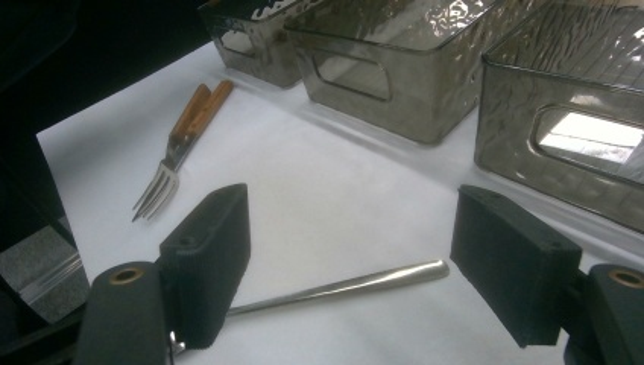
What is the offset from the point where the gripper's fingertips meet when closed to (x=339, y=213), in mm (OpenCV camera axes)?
(4, 15, 114)

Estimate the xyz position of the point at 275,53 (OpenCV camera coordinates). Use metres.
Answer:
(-0.047, -0.132, 0.338)

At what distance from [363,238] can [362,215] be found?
0.02 m

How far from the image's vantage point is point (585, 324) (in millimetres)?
62

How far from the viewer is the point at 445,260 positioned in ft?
0.60

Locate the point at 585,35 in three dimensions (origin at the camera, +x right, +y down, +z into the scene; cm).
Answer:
(22.4, -12.4, 27.8)

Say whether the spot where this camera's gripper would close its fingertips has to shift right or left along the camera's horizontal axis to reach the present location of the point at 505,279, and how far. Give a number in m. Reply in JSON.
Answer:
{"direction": "right", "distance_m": 0.035}

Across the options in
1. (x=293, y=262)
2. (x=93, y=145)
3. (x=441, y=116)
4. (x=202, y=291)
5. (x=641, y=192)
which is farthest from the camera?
(x=93, y=145)

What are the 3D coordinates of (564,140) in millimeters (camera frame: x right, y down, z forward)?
(156, -27, 210)

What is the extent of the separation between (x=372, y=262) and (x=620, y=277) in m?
0.14

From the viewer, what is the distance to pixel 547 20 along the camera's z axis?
20.6 centimetres

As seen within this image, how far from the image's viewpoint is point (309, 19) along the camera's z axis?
0.30 m

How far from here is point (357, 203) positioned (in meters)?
0.23

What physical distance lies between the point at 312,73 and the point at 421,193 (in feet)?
0.50

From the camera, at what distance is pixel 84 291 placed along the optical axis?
1098 mm

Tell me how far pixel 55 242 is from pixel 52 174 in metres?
1.22

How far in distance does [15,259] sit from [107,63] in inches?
36.60

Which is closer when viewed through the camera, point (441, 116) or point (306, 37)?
point (441, 116)

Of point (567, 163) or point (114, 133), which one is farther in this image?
point (114, 133)

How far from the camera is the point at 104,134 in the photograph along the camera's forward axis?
400 mm

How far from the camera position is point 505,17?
0.763 feet

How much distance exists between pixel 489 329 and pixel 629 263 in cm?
7.7

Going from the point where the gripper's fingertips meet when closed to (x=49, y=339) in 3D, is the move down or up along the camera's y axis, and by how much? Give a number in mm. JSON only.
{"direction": "down", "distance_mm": 23}

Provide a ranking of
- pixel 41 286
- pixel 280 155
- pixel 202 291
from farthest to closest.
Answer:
1. pixel 41 286
2. pixel 280 155
3. pixel 202 291

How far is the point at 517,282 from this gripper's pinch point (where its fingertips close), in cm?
5.5

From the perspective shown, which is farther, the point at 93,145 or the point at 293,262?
the point at 93,145

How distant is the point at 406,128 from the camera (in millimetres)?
250
